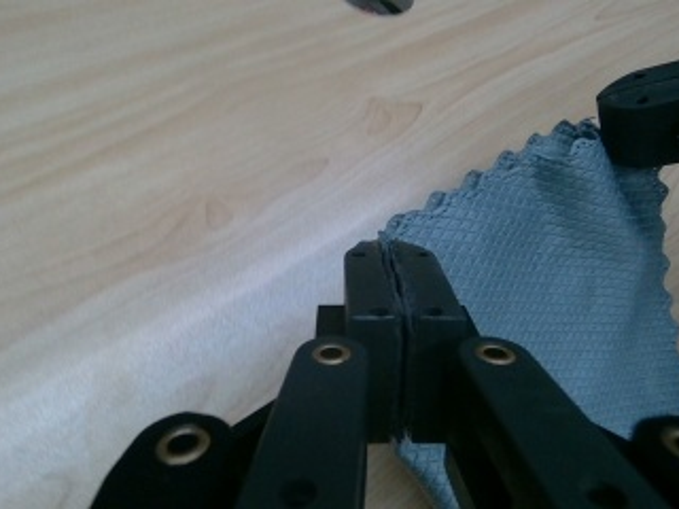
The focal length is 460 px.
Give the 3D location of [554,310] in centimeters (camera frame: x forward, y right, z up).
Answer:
(17.3, 8.1, -2.1)

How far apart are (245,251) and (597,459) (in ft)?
0.508

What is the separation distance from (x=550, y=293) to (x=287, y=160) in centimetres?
12.7

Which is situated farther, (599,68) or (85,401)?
(599,68)

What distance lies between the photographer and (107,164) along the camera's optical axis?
0.197 metres

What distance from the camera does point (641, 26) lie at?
1.084 feet

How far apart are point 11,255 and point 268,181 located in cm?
10.4

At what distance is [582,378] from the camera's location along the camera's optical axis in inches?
6.83

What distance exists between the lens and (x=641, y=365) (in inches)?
7.20

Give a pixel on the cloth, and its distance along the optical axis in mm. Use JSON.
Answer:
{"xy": [546, 287], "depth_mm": 172}

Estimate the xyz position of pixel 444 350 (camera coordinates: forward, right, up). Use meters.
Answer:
(0.078, 0.018, -0.016)

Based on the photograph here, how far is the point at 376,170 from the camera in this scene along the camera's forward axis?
0.222 meters

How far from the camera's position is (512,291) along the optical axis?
0.168 meters

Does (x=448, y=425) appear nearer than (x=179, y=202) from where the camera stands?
Yes

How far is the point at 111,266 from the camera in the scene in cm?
17.6

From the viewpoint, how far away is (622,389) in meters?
0.178

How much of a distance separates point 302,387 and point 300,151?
0.169m

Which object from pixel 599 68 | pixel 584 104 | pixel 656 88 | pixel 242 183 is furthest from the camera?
pixel 599 68
